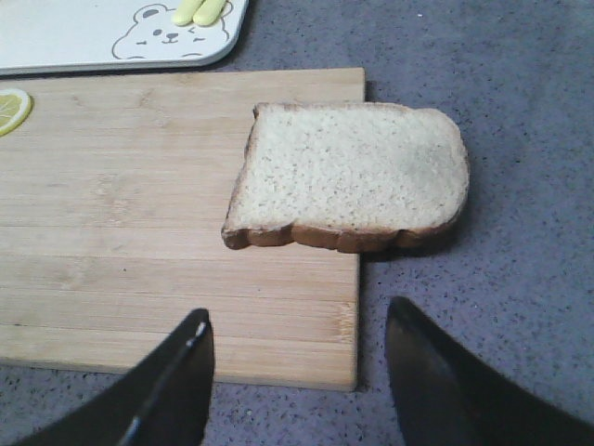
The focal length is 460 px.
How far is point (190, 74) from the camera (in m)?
0.373
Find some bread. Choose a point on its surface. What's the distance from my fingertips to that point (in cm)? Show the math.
Where the fingertips would meet: pixel (305, 337), depth ≈ 11.7 cm
Bread: pixel (349, 177), depth ≈ 27.0 cm
Ahead = object depth − fingertip depth = 27.0 − 11.7 = 15.3 cm
Right of the fingertips ≈ 3.0 cm
Down from the fingertips ≈ -5.3 cm
Distance = √(ahead² + right² + down²) = √(15.3² + 3.0² + (-5.3)²) = 16.5 cm
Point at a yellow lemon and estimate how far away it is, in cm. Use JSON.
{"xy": [15, 101], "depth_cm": 37.6}
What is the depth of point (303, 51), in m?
0.401
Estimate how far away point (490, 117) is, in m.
0.327
